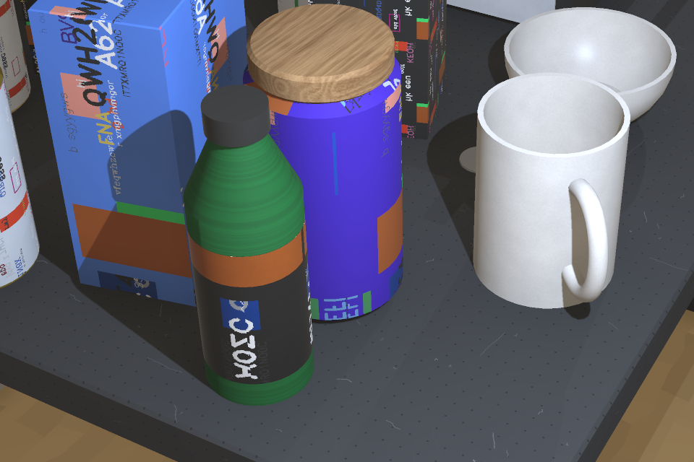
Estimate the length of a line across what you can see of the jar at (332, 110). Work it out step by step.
Physical size ≈ 16.1 cm
Endpoints: (302, 6), (388, 300)
Apparent size = sqrt((388 - 302)^2 + (300 - 6)^2) = 306 px
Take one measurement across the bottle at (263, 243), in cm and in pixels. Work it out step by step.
Physical size ≈ 5.4 cm
Endpoints: (190, 249), (306, 241)
Apparent size = sqrt((306 - 190)^2 + (249 - 241)^2) = 116 px
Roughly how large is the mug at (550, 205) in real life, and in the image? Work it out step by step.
Physical size ≈ 12.4 cm
Endpoints: (547, 308), (555, 72)
Apparent size = sqrt((555 - 547)^2 + (308 - 72)^2) = 236 px
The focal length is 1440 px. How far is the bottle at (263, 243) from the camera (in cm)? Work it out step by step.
Depth = focal length * physical size / apparent size = 1440 * 5.4 / 116 = 67.0 cm
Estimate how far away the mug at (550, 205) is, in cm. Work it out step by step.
Depth = focal length * physical size / apparent size = 1440 * 12.4 / 236 = 75.7 cm
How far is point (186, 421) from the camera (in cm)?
70.6
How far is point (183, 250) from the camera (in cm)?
74.8
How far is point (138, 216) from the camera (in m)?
0.743
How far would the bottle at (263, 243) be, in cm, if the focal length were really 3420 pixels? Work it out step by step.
Depth = focal length * physical size / apparent size = 3420 * 5.4 / 116 = 159.2 cm
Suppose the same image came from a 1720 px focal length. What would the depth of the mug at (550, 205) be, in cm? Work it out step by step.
Depth = focal length * physical size / apparent size = 1720 * 12.4 / 236 = 90.4 cm
